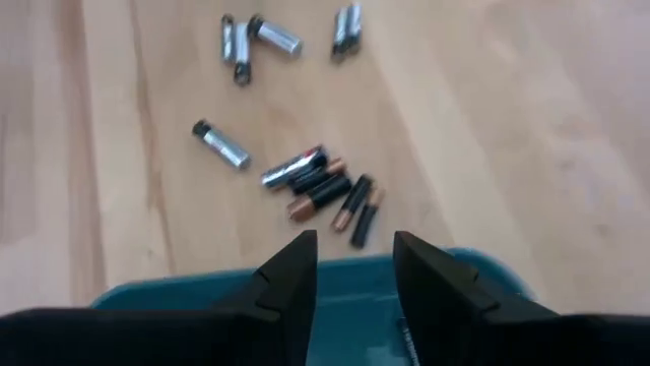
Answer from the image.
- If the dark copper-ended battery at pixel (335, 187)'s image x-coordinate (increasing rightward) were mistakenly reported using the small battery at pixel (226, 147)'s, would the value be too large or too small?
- Too small
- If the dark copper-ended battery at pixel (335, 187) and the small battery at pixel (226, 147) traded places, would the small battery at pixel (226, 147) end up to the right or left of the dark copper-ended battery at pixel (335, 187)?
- Right
